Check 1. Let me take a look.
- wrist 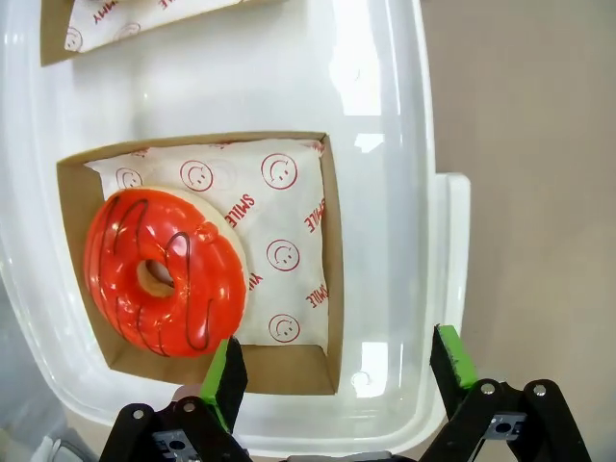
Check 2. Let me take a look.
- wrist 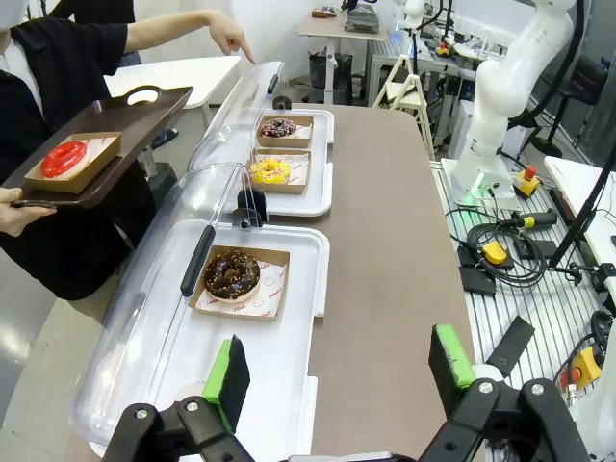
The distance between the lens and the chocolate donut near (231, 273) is 22 inches.
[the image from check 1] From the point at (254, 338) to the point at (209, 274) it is 2 inches.
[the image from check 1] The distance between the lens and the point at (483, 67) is 6 inches.
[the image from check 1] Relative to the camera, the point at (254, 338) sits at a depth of 8 inches.
